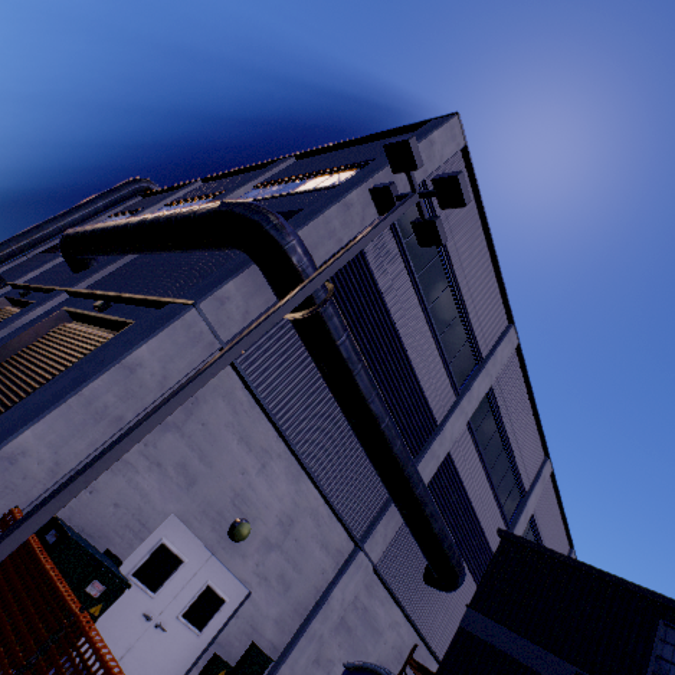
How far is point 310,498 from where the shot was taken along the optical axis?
11360 millimetres

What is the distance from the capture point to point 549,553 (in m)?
11.6

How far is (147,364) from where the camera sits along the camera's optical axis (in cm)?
824

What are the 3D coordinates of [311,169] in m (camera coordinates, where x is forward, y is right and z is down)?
(16.49, -0.83, -6.03)

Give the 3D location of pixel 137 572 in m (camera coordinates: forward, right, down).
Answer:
(8.88, -3.55, 4.23)

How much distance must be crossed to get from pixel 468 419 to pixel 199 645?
32.7 ft

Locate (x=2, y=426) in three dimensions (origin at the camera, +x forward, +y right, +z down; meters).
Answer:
(7.60, -5.01, 1.34)

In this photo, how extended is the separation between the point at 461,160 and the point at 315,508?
11146 mm

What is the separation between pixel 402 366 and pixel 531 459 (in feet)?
36.1

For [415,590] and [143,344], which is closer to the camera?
[143,344]

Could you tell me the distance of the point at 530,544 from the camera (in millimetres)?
11982

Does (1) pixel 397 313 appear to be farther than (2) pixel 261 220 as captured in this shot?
Yes

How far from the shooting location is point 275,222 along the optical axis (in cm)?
849

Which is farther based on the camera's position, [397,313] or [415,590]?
[415,590]

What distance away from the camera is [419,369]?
13.8 meters

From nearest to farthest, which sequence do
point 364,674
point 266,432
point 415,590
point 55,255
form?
point 364,674
point 266,432
point 415,590
point 55,255

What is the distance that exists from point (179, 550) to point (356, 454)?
15.5ft

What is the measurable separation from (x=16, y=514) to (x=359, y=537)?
8.26 metres

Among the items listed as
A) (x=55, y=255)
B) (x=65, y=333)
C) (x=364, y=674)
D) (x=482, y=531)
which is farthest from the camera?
(x=55, y=255)

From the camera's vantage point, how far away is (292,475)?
430 inches

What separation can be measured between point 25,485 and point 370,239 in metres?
6.78

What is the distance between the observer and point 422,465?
14.1 meters

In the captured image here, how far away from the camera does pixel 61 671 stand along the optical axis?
443 centimetres
